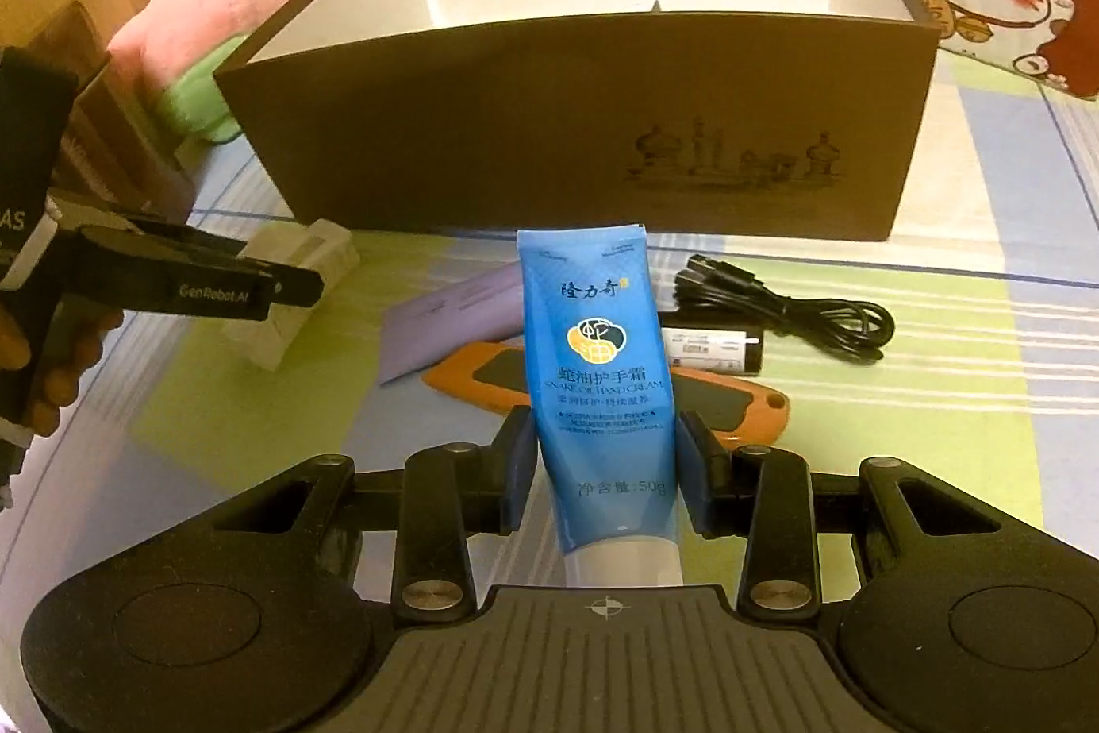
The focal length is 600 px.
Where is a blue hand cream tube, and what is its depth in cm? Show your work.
Pixel: (600, 389)
Edge pixels: (535, 412), (672, 403)
Apparent span = √((672 - 535)² + (412 - 403)²) = 137 px
Real span ≈ 3.4 cm
Depth = focal length × real span / apparent span = 600 × 3.4 / 137 = 14.9 cm
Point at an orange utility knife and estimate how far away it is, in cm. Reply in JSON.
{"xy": [486, 375], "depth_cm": 23.8}
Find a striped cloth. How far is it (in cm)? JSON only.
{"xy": [1054, 375], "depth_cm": 20.9}
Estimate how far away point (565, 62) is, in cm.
22.2
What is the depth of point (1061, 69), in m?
0.322
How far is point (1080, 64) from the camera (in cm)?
30.8
